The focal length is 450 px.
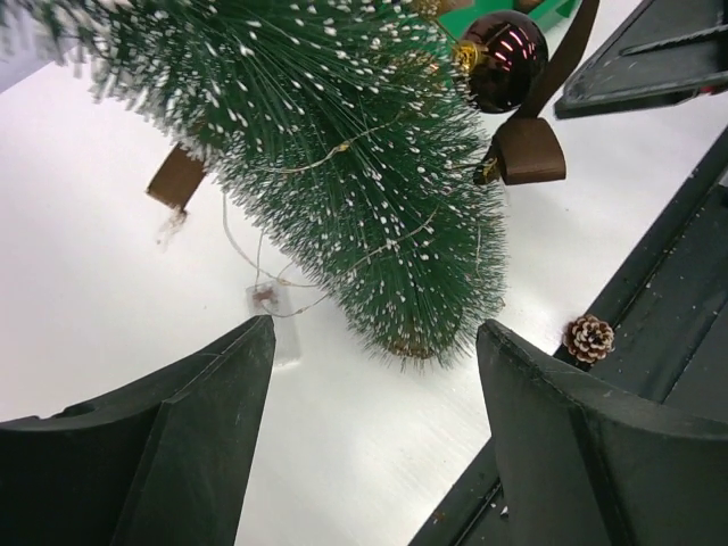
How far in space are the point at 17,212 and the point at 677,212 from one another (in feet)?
2.318

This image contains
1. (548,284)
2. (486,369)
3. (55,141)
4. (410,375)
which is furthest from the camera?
(55,141)

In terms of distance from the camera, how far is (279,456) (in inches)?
14.56

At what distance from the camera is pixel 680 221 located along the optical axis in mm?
444

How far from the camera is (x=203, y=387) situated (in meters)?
0.091

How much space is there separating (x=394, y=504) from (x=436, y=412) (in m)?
0.080

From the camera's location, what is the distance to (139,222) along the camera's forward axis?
0.475 m

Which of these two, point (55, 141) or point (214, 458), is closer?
point (214, 458)

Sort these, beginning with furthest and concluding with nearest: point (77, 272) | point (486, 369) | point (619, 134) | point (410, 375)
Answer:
point (619, 134), point (77, 272), point (410, 375), point (486, 369)

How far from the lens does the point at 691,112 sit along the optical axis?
50.0 centimetres

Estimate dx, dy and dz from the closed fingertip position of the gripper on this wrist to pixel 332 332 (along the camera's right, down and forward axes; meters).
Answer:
(-0.035, 0.035, 0.263)

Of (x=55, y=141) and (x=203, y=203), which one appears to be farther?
(x=55, y=141)

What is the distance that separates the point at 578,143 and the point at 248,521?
1.616 feet

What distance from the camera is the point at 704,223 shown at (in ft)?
1.434

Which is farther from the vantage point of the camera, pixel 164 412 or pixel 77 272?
pixel 77 272

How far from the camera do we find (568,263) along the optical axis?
43.0 cm

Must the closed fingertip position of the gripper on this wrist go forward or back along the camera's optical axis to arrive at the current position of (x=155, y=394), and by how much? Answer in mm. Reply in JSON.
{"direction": "back", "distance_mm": 66}

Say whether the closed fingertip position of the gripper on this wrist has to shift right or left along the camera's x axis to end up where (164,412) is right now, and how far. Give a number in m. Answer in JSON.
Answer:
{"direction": "left", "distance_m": 0.036}

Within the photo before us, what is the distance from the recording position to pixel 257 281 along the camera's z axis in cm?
43.9

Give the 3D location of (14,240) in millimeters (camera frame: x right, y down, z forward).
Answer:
(-384, -36, 474)

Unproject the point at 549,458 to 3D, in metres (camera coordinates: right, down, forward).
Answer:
(0.035, 0.036, 0.087)

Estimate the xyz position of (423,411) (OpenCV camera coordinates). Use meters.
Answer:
(0.046, 0.117, 0.379)

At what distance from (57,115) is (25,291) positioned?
0.240 metres

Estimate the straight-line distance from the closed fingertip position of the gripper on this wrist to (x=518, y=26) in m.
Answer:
0.126

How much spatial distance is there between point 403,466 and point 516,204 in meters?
0.280

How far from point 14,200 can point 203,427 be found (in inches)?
21.96

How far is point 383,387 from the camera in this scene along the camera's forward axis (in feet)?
1.277
